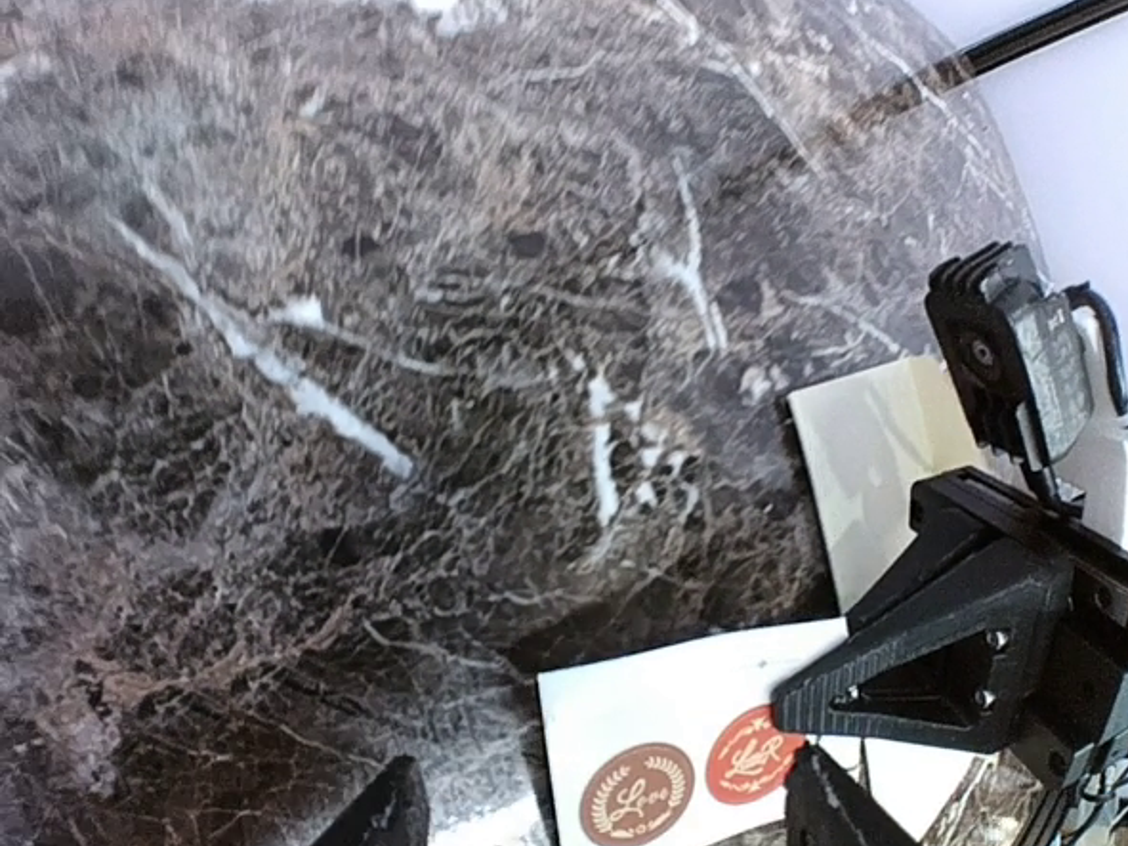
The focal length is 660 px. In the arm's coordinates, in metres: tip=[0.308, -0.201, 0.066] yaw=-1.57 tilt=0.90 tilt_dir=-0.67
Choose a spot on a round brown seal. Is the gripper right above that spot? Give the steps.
Round brown seal: pixel (638, 797)
Going straight down, the gripper lands at: (460, 730)
Offset right in the picture ≈ 0.044 m
Offset up in the picture ≈ -0.022 m
Picture right, in the arm's axes = (cos(yaw), sin(yaw)) = (cos(-1.57), sin(-1.57)) = (0.001, -1.000)
Picture up, in the arm's axes = (-sin(yaw), cos(yaw)) = (1.000, 0.001)
Move = offset right × picture right + offset up × picture up = 0.044 × (0.001, -1.000) + (-0.022) × (1.000, 0.001) = (-0.022, -0.044) m
New position = tip + move = (0.308, -0.201) + (-0.022, -0.044) = (0.286, -0.245) m
Length of the move = √((-0.022)² + (-0.044)²) = 0.049 m
Lined up (within 0.02 m)? 0.049 ≥ 0.02, so no
